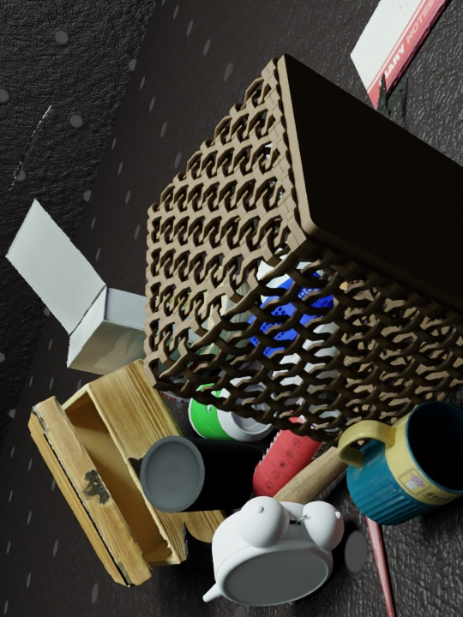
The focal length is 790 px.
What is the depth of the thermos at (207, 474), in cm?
97.2
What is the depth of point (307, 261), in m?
1.00
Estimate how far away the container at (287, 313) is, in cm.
97.2
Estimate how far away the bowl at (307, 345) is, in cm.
91.0
